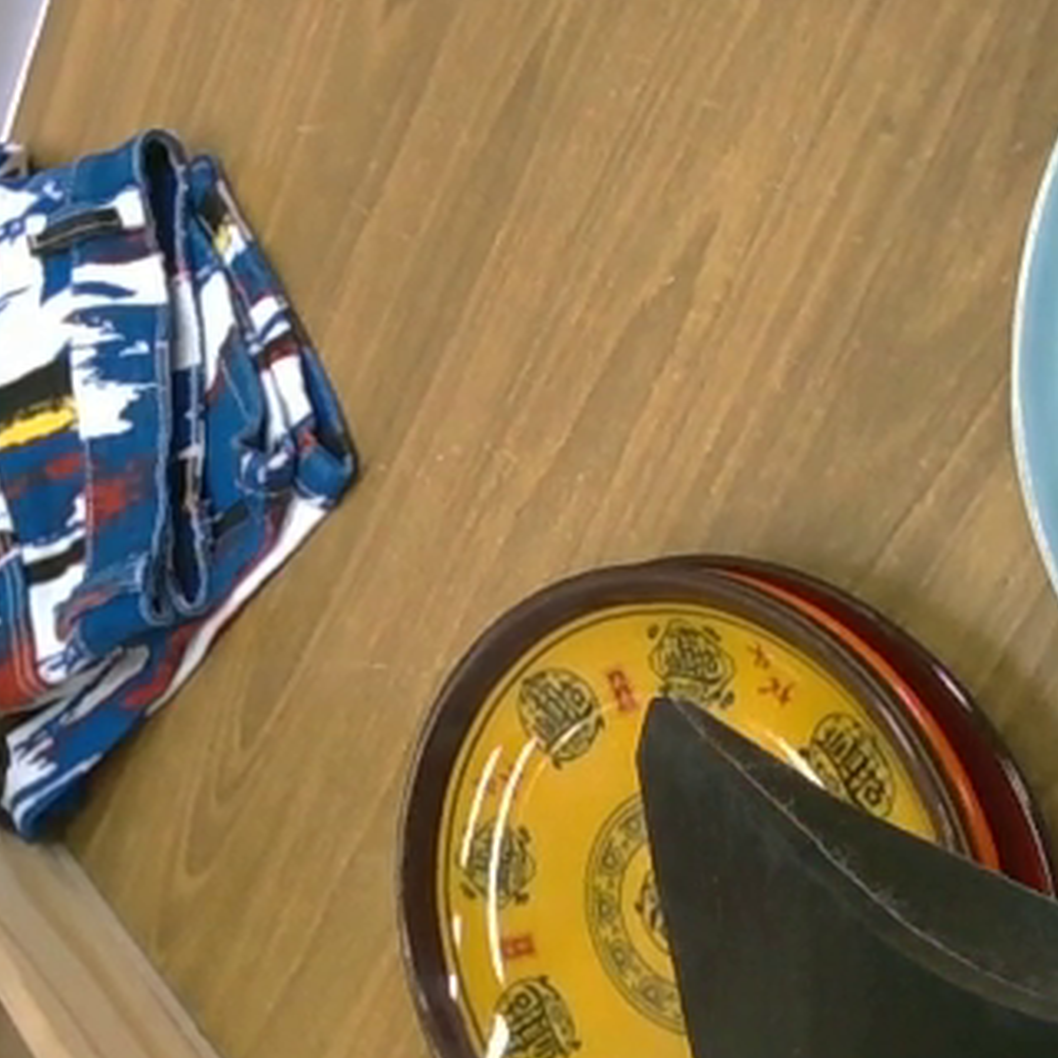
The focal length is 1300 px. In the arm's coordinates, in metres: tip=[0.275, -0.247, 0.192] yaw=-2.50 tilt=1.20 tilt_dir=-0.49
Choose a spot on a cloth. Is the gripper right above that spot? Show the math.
Cloth: at (81, 438)
Where the gripper would land: (886, 730)
Gap right in the picture ≈ -0.296 m
Gap up in the picture ≈ 0.108 m
Picture right, in the arm's axes = (cos(yaw), sin(yaw)) = (cos(-2.50), sin(-2.50)) = (-0.801, -0.598)
Picture up, in the arm's axes = (-sin(yaw), cos(yaw)) = (0.598, -0.801)
Move = gap right × picture right + gap up × picture up = -0.296 × (-0.801, -0.598) + 0.108 × (0.598, -0.801) = (0.302, 0.090) m
Goal = tip + move = (0.275, -0.247) + (0.302, 0.090) = (0.577, -0.157) m
Distance to move = √(0.302² + 0.090²) = 0.315 m
Lined up (within 0.02 m)? 0.315 ≥ 0.02, so no
